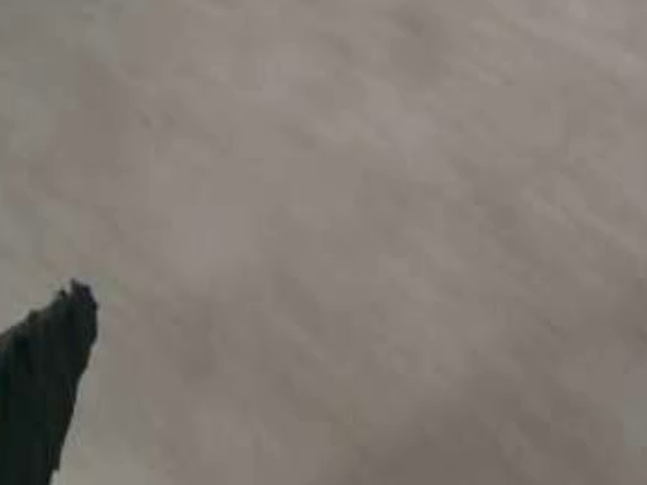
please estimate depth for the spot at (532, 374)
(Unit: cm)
37.8 centimetres.
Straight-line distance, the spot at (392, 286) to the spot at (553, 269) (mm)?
89 millimetres.
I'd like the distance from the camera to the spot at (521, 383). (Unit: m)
0.376 metres.
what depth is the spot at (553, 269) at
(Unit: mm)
386 millimetres.
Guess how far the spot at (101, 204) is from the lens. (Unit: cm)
34.8 centimetres.
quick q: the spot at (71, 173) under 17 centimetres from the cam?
No.
